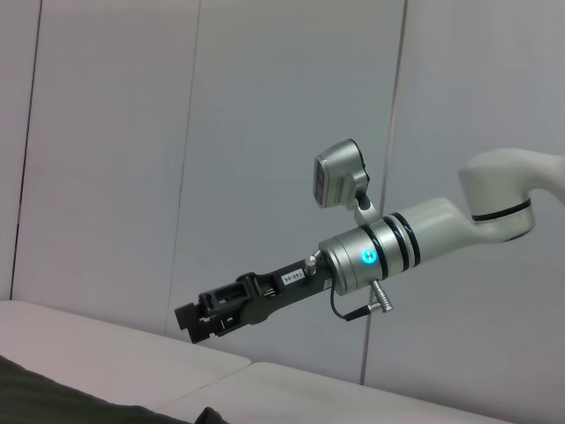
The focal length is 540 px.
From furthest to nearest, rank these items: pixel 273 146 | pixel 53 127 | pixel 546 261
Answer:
pixel 53 127 > pixel 273 146 > pixel 546 261

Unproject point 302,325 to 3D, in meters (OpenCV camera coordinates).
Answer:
(0.042, 0.181, 0.880)

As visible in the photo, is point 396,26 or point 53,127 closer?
point 396,26

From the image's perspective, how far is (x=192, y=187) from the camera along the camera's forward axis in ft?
3.175

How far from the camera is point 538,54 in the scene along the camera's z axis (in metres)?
0.750

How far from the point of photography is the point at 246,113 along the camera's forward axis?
92.7cm

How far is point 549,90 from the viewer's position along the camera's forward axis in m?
0.743

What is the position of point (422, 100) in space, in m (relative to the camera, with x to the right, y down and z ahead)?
(0.219, -0.173, 0.810)

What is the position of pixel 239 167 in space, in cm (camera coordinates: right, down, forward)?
(-6.4, -8.3, 93.1)

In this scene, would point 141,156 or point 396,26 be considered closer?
point 396,26

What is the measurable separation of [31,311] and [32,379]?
0.406 metres

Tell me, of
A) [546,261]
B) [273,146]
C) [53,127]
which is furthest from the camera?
[53,127]

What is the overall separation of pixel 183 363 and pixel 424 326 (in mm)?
371

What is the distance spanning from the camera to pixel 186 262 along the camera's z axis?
38.25 inches

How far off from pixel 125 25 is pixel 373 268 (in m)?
0.751

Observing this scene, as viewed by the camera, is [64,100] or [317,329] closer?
[317,329]

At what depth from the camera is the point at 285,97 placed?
0.898m

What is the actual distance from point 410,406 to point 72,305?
2.202 ft

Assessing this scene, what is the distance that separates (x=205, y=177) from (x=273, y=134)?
149mm

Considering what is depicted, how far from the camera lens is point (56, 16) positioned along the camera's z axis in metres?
1.089

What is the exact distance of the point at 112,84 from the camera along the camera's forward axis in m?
1.036

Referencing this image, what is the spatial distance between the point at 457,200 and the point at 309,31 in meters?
0.362

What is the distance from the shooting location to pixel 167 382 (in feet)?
2.452
